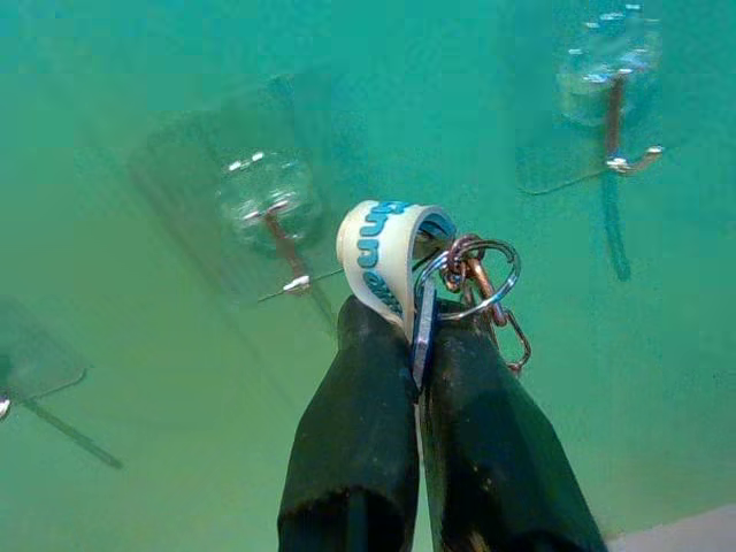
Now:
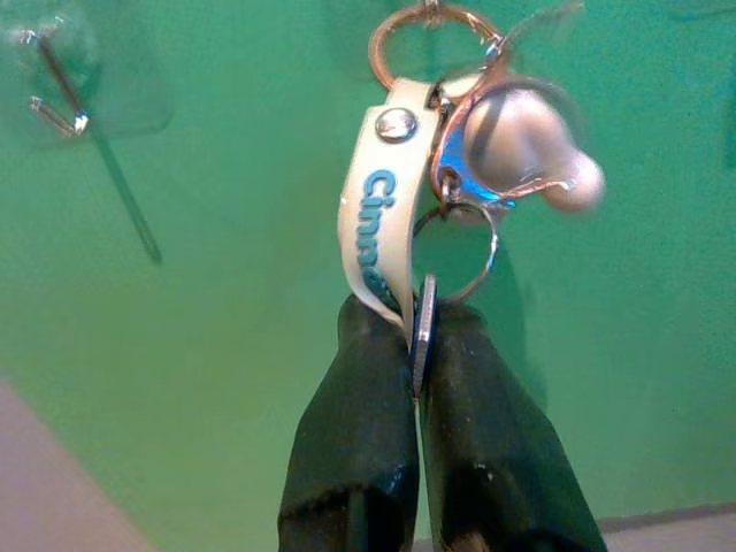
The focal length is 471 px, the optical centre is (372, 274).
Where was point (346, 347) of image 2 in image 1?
on the gripper
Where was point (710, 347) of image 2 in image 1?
[679, 396]
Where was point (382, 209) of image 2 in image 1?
moved
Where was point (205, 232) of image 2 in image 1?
[174, 427]
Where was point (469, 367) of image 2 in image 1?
on the gripper
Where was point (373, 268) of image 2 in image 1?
moved
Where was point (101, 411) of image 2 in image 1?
out of view
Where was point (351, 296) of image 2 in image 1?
on the gripper
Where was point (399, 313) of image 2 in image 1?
on the gripper
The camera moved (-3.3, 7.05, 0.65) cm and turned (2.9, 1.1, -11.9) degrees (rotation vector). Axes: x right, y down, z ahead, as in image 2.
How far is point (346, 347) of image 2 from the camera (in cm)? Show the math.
Same point in image 1: it moves with the camera, so can't triangulate
Depth ≈ 8.0 cm
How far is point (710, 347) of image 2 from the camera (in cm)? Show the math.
Same point in image 1: (679, 396)
Lens distortion: small
With the camera's turn undone = (679, 396) rotated by (-2.9, -1.1, 11.9) degrees = (637, 481)
Shift in y = 481 - 347 = 134 px
Pixels from centre = 481 - 274 = 207 px
Depth = (focal length · move down - pixels from centre · move ahead) / shift = (471 · 7.05 - 207 · 0.65) / 134 = (3320.55 - 134.55) / 134 = 3186 / 134 = 23.8 cm
